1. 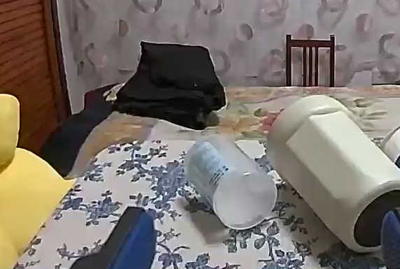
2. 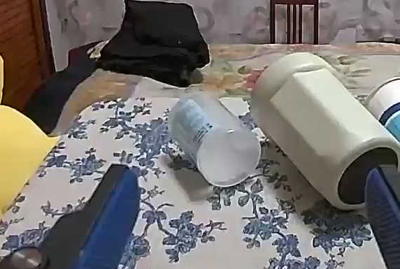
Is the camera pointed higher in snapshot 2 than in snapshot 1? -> no
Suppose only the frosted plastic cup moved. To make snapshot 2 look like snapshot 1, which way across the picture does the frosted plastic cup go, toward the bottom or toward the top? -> toward the bottom
